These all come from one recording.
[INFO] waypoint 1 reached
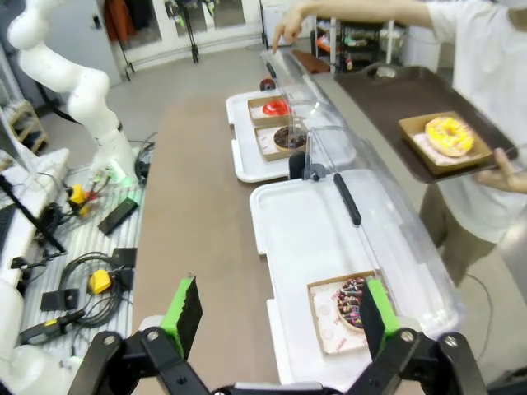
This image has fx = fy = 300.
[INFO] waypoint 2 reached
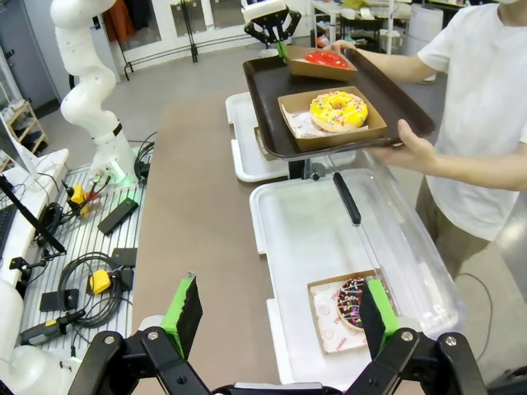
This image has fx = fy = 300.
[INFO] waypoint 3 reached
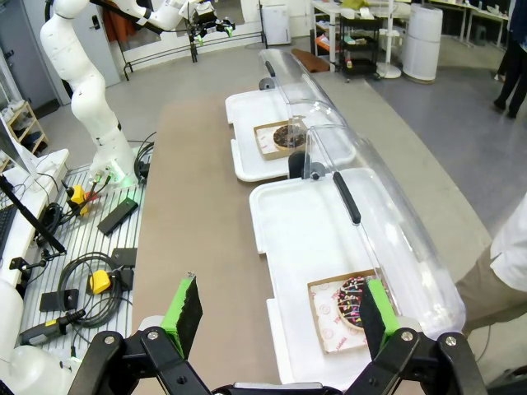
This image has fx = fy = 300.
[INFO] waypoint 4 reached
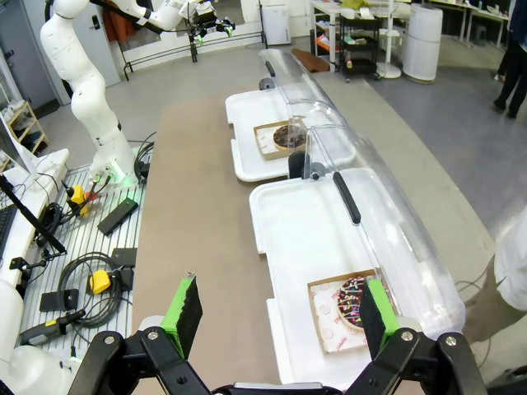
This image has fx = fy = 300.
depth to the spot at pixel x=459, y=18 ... 376 cm.
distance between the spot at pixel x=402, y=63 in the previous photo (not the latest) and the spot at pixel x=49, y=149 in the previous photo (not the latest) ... 415 cm.
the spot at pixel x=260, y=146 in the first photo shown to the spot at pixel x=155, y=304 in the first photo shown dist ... 48 cm.
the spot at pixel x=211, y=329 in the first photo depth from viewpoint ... 49 cm.
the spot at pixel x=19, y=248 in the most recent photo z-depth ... 77 cm.
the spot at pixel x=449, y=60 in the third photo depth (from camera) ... 334 cm.
